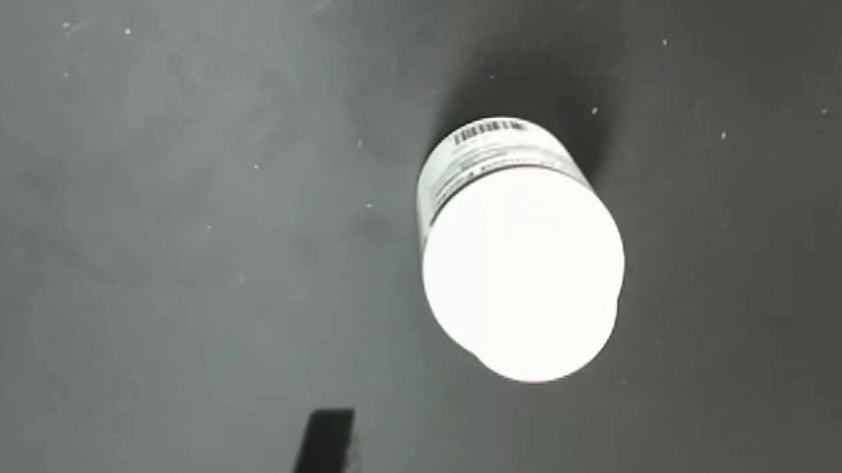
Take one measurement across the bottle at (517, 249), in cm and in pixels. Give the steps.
Real size ≈ 5.5 cm
Opposite edges: (421, 258), (622, 240)
Size in the image = sqrt((622 - 421)^2 + (258 - 240)^2) = 202 px
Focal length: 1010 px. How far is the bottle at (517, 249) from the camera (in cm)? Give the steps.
Depth = focal length * real size / size in the image = 1010 * 5.5 / 202 = 27.5 cm
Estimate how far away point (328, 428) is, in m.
0.146
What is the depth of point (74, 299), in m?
0.353
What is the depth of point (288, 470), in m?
0.389
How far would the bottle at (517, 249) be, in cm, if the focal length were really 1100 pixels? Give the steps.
Depth = focal length * real size / size in the image = 1100 * 5.5 / 202 = 30.0 cm
